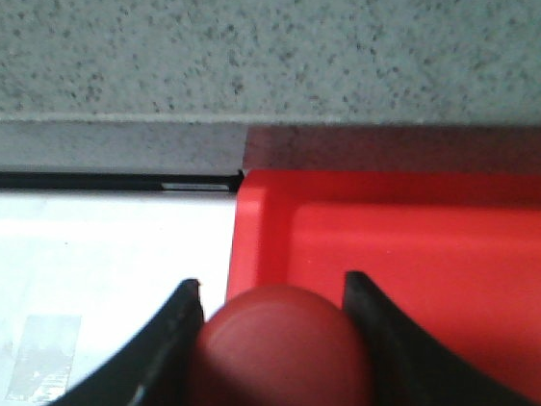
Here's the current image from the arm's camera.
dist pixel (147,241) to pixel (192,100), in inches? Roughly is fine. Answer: 4in.
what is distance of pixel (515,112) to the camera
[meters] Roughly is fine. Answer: 0.16m.
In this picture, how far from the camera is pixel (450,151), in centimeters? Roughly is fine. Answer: 18cm.
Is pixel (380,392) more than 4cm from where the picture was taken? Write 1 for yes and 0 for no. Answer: 1
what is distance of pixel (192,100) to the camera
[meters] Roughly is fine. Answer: 0.18m.
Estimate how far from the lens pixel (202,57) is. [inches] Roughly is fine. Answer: 7in.
